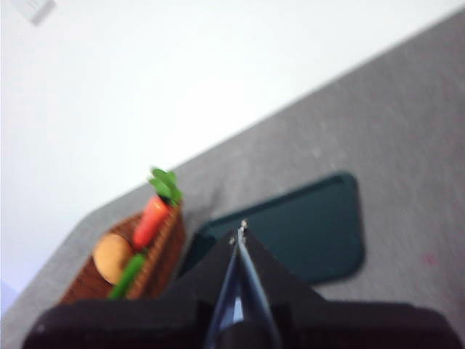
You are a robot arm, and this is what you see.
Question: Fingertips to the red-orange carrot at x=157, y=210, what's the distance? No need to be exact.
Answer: 42cm

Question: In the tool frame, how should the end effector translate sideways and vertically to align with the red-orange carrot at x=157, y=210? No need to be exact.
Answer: 13cm to the left, 17cm down

